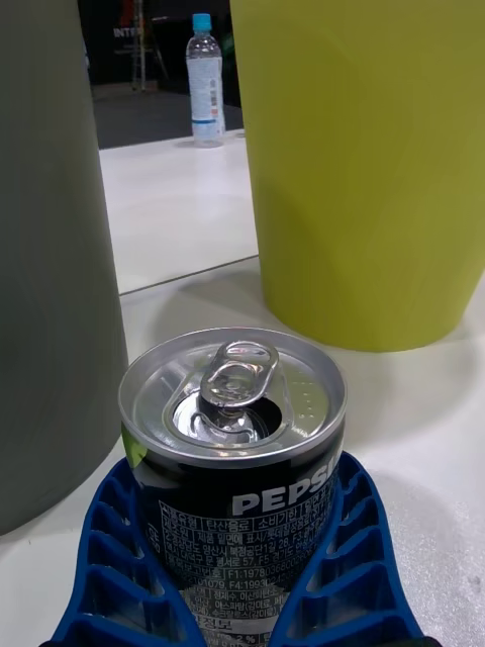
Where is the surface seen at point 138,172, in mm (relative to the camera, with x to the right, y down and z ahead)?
(-166, -250, 644)

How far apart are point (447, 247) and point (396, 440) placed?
0.353 ft

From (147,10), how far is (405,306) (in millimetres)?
5082

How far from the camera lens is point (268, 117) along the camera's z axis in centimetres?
20.7

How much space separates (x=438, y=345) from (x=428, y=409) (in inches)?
2.44

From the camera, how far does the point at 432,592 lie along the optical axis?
149 millimetres

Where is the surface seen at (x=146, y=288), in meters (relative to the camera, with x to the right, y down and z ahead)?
(-0.083, -0.032, 0.345)

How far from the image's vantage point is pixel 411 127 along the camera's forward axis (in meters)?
0.175

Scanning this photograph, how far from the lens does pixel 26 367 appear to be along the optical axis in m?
0.143

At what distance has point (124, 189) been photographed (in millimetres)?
572

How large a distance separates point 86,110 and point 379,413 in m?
0.200

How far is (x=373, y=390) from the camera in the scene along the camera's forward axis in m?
0.235

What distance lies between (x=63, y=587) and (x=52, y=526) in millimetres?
29

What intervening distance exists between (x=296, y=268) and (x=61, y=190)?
153 mm

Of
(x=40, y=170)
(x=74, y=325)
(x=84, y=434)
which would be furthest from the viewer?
(x=84, y=434)

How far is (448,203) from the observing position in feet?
0.648

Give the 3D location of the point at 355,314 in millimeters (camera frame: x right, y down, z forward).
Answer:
(71, -7, 247)

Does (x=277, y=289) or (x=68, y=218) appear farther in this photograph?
(x=277, y=289)

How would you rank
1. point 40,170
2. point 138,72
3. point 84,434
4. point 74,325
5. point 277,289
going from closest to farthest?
point 40,170 < point 74,325 < point 84,434 < point 277,289 < point 138,72

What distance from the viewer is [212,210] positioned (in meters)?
0.490

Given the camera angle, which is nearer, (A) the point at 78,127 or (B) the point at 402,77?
(A) the point at 78,127

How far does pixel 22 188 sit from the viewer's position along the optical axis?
0.119 metres

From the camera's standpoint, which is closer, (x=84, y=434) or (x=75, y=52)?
(x=75, y=52)
